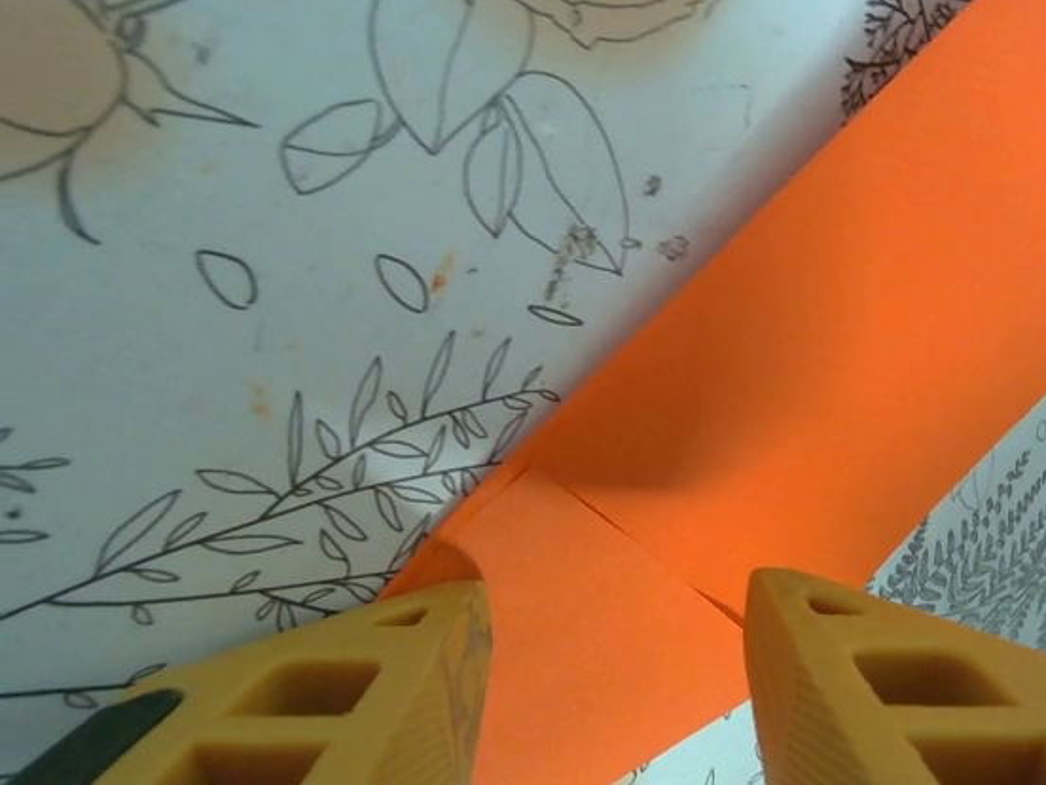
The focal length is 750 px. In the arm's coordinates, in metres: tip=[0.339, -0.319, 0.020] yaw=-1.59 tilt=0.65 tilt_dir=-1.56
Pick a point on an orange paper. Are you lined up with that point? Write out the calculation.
Orange paper: pixel (929, 277)
Where the gripper would land if it went straight down: (571, 567)
Error right in the picture: about 0.071 m
Error up in the picture: about 0.026 m
Picture right, in the arm's axes = (cos(yaw), sin(yaw)) = (cos(-1.59), sin(-1.59)) = (-0.019, -1.000)
Picture up, in the arm's axes = (-sin(yaw), cos(yaw)) = (1.000, -0.019)
Move = error right * picture right + error up * picture up = 0.071 * (-0.019, -1.000) + 0.026 * (1.000, -0.019) = (0.025, -0.071) m
Goal = tip + move = (0.339, -0.319) + (0.025, -0.071) = (0.364, -0.390) m
Distance to move = sqrt(0.025^2 + (-0.071)^2) = 0.075 m
Lined up (within 0.02 m)? 0.075 >= 0.02, so no
